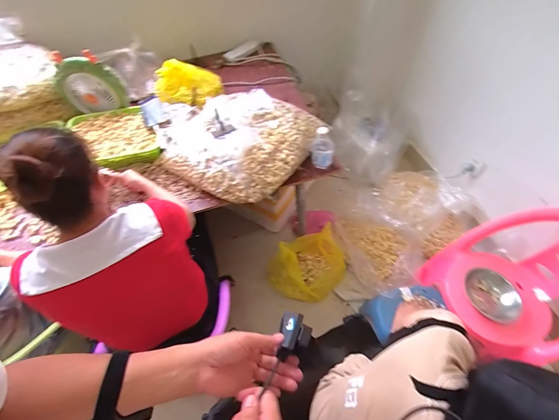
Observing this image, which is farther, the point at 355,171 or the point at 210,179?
the point at 355,171

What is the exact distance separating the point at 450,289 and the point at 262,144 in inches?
32.06

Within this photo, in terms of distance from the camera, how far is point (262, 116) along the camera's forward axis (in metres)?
1.01

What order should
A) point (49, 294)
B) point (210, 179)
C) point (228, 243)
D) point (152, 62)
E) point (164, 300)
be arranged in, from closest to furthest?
point (49, 294)
point (164, 300)
point (210, 179)
point (152, 62)
point (228, 243)

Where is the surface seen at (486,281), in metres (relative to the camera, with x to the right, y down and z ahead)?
(0.690, 0.239, 1.029)

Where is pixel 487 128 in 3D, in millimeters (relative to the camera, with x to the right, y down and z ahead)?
(902, -351, 1337)

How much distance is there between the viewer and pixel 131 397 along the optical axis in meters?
0.35

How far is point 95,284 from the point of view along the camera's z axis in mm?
647

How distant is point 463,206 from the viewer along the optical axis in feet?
4.23

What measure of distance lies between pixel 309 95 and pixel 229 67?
42.6 cm

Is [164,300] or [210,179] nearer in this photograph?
[164,300]

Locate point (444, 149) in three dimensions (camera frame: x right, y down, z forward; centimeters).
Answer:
(77.1, -28.4, 143.7)

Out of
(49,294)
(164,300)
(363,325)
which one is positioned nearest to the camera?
(49,294)

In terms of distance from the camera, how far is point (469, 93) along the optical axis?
1.34m

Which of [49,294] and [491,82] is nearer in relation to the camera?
[49,294]

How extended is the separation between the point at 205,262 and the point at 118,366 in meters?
0.67

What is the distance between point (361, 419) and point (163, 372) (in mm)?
377

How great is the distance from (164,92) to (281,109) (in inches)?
18.83

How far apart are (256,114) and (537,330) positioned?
1.11 m

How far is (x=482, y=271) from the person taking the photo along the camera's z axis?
1036 millimetres

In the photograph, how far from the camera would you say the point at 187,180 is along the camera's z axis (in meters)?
1.00

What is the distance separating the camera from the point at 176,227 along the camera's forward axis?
0.71m

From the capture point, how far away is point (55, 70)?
1054mm
